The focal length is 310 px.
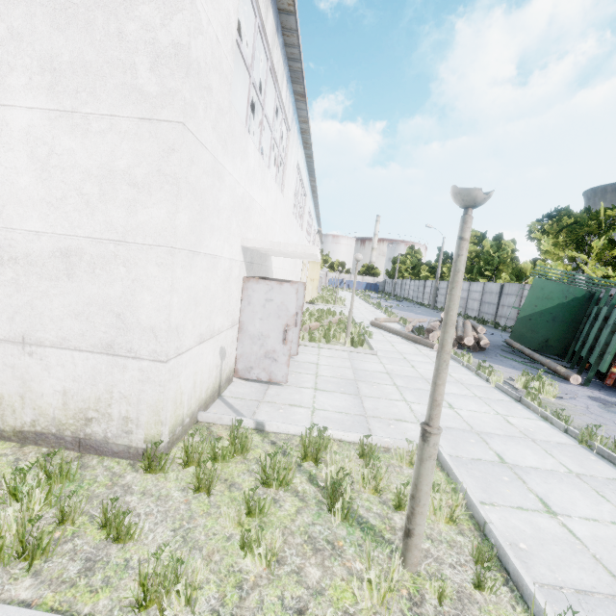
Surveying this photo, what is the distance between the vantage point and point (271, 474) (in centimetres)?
353

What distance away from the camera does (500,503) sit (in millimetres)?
3771

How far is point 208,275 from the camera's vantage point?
4.57 m

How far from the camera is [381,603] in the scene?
7.77ft

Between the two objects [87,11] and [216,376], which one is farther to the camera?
[216,376]

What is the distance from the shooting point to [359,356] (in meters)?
10.2

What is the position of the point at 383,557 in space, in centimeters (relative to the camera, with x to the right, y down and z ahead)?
(70, 230, 284)

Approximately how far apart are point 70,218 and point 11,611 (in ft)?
11.2

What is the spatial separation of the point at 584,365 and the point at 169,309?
45.1 ft

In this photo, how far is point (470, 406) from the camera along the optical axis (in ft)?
22.6

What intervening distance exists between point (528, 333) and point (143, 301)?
17020mm

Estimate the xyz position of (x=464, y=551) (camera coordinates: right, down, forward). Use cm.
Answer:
(153, 238, 302)

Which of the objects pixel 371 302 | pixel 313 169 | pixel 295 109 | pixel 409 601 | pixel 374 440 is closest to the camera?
pixel 409 601

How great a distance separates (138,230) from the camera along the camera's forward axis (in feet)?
11.4

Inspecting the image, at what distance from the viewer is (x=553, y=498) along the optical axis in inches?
158

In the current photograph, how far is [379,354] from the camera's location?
10.9m

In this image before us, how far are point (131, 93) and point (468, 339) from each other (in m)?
12.8

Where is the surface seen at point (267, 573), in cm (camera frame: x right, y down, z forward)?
(-34, 221, 256)

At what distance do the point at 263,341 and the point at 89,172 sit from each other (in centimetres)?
415

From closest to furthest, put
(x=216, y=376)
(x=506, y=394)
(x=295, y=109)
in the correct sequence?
(x=216, y=376), (x=506, y=394), (x=295, y=109)

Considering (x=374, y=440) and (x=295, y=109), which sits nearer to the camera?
(x=374, y=440)

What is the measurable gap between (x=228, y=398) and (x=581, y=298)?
16095 millimetres
